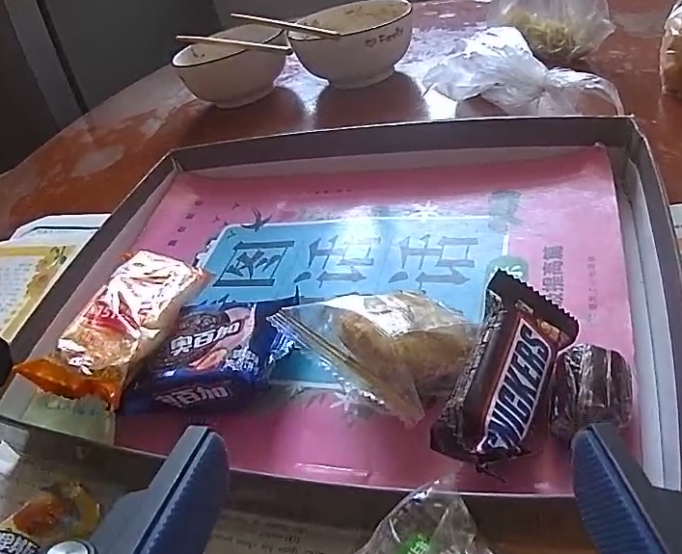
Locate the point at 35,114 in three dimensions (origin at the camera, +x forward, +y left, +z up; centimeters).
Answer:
(89.3, 53.0, 27.5)

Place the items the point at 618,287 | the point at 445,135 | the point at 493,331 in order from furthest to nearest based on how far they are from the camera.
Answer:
the point at 445,135 → the point at 618,287 → the point at 493,331

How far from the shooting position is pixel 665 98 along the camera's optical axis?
38.3 cm

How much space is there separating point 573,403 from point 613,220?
0.127m

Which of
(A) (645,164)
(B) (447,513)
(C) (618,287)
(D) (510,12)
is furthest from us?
(D) (510,12)

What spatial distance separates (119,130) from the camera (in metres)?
0.591

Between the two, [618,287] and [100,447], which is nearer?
[100,447]

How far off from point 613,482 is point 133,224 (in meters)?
0.332

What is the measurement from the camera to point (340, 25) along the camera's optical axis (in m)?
0.540

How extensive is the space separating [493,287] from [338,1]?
1.265 m

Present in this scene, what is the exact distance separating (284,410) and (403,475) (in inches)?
2.35

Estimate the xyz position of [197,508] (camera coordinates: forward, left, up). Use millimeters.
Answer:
(100, 27, -42)

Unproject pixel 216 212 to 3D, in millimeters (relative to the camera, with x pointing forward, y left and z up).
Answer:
(371, 80, 41)

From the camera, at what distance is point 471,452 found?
17.4 cm

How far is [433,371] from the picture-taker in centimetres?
20.1

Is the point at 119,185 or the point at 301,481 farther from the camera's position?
the point at 119,185

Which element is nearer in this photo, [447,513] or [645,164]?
[447,513]

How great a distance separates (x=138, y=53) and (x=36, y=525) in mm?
1088

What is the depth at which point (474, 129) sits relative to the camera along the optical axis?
1.075ft

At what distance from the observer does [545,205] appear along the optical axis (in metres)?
0.292

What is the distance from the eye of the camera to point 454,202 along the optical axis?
1.040 feet

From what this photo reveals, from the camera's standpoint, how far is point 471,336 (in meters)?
0.211

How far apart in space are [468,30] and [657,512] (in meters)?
0.585
